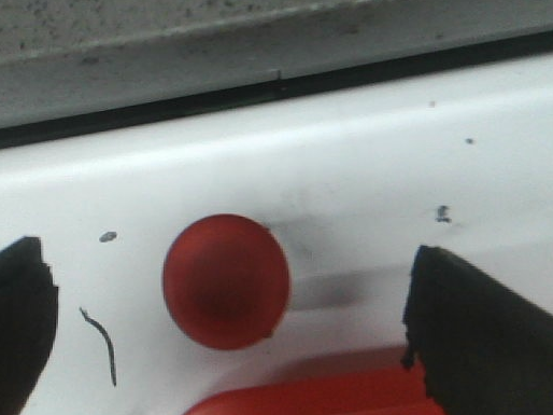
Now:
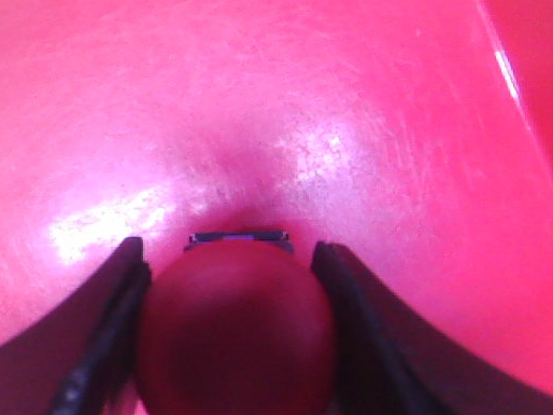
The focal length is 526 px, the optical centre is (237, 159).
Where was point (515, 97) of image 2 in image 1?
out of view
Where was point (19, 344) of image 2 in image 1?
on the gripper
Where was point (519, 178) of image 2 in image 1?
out of view
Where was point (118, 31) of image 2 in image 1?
out of view
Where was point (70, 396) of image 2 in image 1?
on the gripper
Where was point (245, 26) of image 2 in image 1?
out of view
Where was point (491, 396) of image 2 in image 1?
on the gripper
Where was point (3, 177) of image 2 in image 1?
out of view
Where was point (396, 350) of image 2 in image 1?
on the gripper
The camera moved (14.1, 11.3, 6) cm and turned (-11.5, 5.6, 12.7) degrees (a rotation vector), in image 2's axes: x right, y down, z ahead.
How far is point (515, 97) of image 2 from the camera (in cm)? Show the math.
Same point in image 1: out of view, so can't triangulate
Estimated depth ≈ 16.9 cm
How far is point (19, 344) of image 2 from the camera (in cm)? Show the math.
Same point in image 1: it moves with the camera, so can't triangulate
Estimated depth ≈ 7.4 cm
